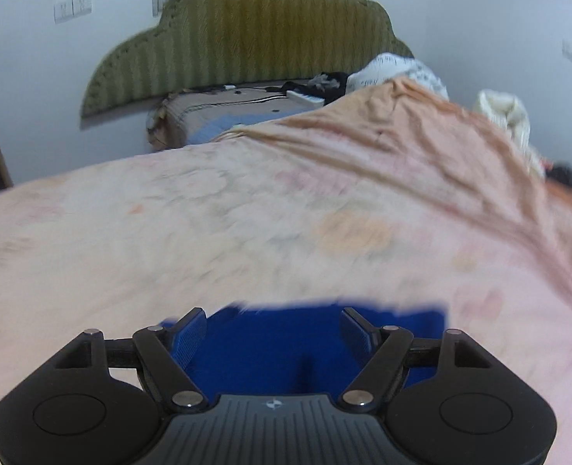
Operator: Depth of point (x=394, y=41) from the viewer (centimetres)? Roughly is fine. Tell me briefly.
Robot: The camera sees point (x=394, y=41) at a depth of 151 cm.
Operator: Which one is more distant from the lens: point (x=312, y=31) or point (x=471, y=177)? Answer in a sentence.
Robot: Between point (x=471, y=177) and point (x=312, y=31), the one that lies farther from the camera is point (x=312, y=31).
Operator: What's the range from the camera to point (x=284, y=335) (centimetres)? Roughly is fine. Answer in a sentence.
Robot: In this image, the depth of point (x=284, y=335) is roughly 23 cm.
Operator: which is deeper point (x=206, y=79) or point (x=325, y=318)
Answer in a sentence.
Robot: In terms of distance to the camera, between point (x=206, y=79) and point (x=325, y=318) the larger belongs to point (x=206, y=79).
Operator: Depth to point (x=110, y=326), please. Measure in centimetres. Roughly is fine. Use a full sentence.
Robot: The distance from the camera to point (x=110, y=326) comes out to 22 cm.
